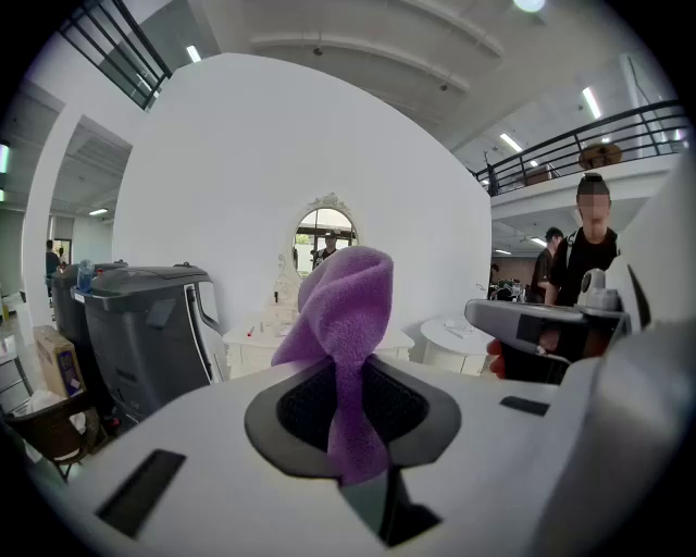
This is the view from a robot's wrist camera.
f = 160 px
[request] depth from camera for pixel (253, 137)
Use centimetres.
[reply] approx. 88.8 cm
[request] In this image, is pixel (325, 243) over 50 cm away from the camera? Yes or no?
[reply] yes
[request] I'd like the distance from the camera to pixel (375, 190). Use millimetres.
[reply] approx. 1097 mm
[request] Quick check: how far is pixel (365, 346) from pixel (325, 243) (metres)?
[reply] approx. 1.069 m
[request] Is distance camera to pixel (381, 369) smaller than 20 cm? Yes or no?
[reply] yes
